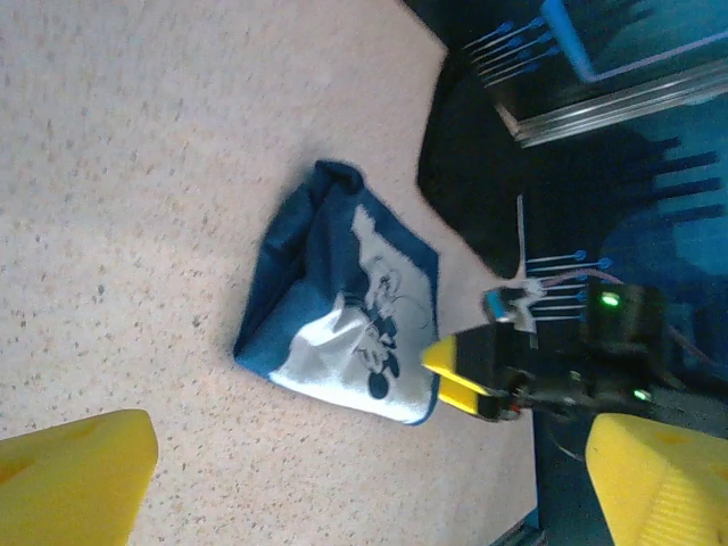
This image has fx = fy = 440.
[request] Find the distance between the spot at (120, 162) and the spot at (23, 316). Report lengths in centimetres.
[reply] 10.6 cm
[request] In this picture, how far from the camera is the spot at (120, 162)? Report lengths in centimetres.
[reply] 27.3 cm
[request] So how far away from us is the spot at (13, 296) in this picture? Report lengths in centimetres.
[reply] 22.5 cm
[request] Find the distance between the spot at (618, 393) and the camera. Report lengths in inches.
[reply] 15.2 in
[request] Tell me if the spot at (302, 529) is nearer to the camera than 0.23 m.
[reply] no
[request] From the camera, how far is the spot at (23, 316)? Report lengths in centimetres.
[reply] 22.7 cm
